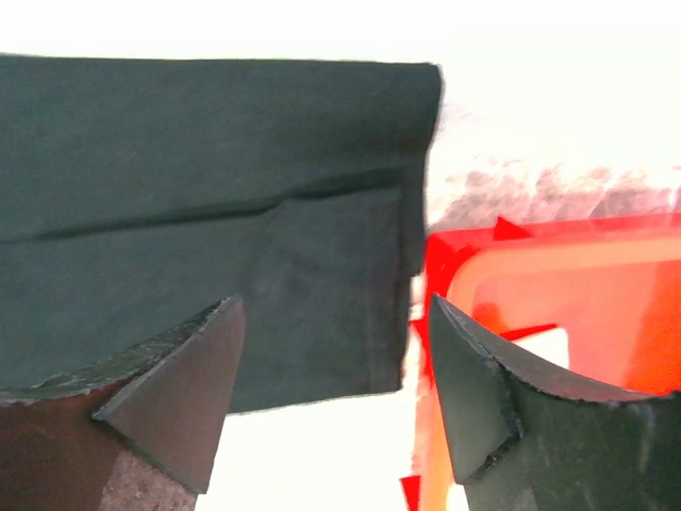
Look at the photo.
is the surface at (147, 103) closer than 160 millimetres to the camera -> No.
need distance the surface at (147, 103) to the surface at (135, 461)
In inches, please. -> 7.1
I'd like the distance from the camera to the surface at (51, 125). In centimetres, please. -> 19.9
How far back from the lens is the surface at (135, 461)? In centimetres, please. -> 7.6
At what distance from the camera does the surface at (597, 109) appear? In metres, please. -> 0.250
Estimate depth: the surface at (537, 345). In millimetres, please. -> 294
